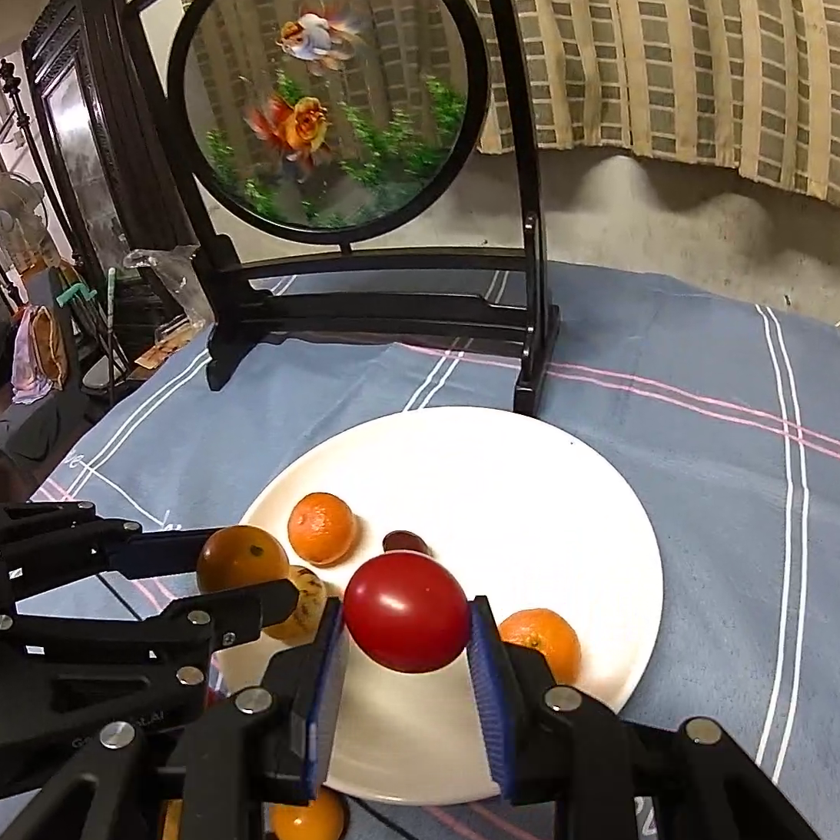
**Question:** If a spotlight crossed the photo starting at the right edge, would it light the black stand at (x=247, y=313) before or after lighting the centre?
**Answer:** after

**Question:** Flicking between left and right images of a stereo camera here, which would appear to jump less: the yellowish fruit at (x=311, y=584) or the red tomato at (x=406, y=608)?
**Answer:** the yellowish fruit

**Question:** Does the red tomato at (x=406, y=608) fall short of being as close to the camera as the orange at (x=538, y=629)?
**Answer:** no

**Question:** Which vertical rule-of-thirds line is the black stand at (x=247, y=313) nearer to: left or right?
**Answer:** left

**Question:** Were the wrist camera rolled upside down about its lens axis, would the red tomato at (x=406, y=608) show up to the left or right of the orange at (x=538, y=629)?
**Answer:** right

